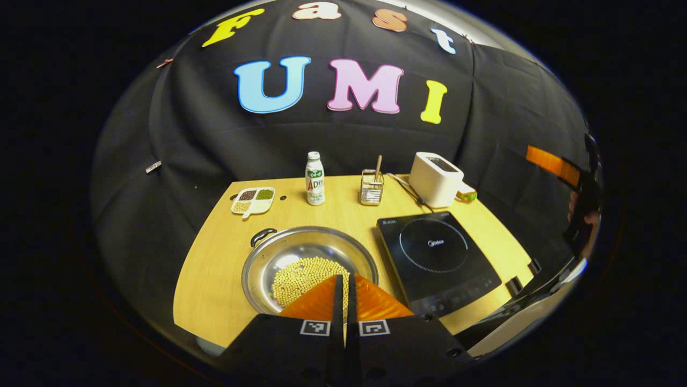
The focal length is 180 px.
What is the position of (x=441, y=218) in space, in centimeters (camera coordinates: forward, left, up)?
(46.8, -30.6, -7.7)

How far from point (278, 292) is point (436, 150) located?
43.03 inches

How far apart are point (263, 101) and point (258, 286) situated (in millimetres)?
758

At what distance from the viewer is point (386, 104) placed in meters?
0.709

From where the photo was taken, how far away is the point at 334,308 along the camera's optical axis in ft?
0.292

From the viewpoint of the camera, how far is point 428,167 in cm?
58.5

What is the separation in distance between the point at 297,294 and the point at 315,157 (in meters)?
0.439

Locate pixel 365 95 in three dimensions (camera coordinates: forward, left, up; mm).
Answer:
(669, -106, 535)

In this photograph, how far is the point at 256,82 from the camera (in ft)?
1.671

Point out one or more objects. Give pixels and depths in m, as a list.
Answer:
- divided dish [254, 200]: 0.594 m
- pot [308, 269]: 0.370 m
- induction cooktop [437, 252]: 0.360 m
- table [220, 269]: 0.340 m
- bottle [315, 178]: 0.555 m
- toaster [436, 179]: 0.542 m

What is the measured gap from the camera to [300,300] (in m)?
0.099

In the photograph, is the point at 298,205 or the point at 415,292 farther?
the point at 298,205

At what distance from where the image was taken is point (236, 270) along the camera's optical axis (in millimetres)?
352

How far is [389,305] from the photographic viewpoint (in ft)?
0.295

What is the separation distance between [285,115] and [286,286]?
0.726 m

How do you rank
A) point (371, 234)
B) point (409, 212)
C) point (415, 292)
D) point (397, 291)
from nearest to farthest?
point (415, 292) → point (397, 291) → point (371, 234) → point (409, 212)

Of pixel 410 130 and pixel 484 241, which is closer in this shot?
pixel 484 241

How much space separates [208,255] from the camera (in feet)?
1.206
